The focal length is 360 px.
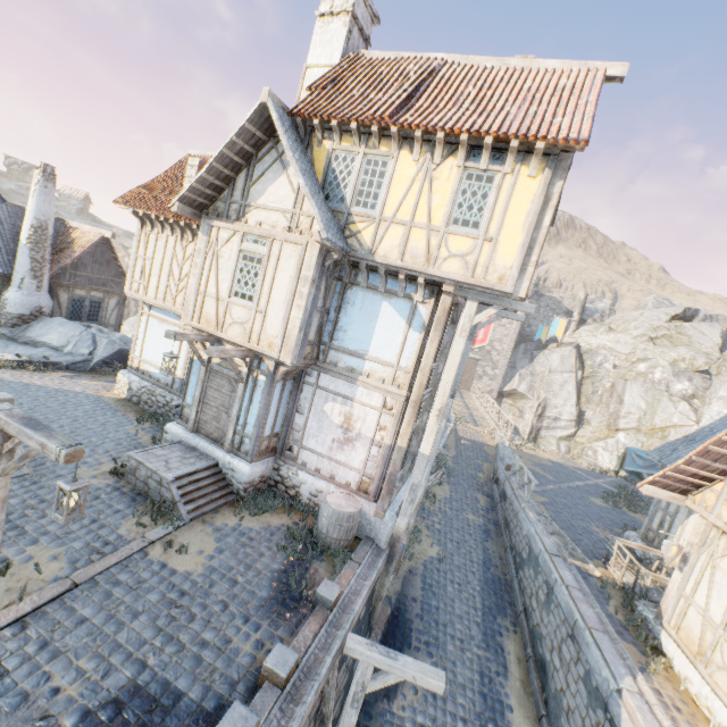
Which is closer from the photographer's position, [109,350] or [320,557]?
[320,557]

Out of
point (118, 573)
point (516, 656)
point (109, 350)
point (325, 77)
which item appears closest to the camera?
point (118, 573)

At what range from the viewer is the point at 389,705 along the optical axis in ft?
28.6

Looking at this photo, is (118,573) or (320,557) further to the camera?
(320,557)

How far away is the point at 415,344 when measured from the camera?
9.16 meters

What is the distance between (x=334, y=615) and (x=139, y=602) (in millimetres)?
3426

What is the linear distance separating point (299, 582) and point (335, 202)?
8735mm

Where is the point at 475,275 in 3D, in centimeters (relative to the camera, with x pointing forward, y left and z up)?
(805, -248, 195)

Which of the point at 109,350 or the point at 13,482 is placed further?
the point at 109,350

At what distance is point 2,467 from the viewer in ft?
17.2

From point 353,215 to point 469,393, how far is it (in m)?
35.2

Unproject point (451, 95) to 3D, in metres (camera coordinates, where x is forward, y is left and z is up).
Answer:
(8.98, -2.17, 6.61)

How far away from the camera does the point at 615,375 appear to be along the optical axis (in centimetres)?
3778

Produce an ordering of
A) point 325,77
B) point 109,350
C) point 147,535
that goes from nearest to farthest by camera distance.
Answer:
point 147,535 < point 325,77 < point 109,350

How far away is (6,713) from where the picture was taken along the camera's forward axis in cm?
435

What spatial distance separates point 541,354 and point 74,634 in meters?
44.9

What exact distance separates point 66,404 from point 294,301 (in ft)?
31.1

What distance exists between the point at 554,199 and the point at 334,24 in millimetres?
8832

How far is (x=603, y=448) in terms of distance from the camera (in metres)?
33.4

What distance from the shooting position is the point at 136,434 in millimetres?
11570

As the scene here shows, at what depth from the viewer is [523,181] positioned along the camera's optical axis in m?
7.66

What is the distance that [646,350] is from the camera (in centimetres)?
3691

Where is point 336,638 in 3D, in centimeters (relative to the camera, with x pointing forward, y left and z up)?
(648, 48, -491)
